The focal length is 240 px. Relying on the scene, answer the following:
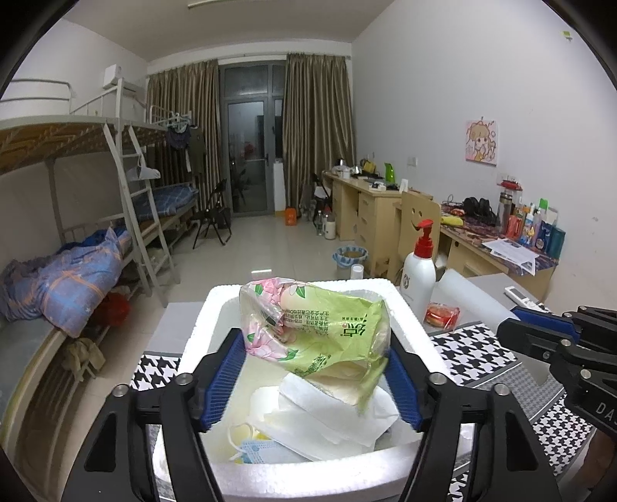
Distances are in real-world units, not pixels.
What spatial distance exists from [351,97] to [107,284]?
13.045 ft

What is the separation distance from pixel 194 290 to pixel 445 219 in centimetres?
190.8

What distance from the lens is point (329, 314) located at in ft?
0.309

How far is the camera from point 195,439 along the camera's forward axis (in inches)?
1.89

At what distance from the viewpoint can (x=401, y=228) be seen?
4.392ft

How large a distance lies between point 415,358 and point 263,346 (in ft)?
0.222

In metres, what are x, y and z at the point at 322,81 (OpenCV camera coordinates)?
(0.190, -2.893, 2.835)

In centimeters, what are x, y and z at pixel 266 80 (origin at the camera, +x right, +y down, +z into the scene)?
(-70.4, -298.4, 284.6)

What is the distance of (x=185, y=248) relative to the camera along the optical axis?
2.634 m

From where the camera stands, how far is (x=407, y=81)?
168.8 cm

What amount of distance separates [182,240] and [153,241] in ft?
2.306

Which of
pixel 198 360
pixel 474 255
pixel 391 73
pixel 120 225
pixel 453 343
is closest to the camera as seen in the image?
pixel 198 360

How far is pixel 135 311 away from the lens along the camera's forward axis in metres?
1.533

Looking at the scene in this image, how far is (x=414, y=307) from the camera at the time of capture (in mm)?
326

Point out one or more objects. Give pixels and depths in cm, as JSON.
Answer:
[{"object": "white foam box", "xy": [293, 467], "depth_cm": 7.9}, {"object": "green tissue pack", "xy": [327, 328], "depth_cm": 9.2}, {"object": "blue face mask", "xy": [258, 449], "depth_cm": 13.7}]

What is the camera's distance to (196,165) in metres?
2.886

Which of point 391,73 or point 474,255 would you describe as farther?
point 391,73

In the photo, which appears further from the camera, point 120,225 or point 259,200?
point 259,200
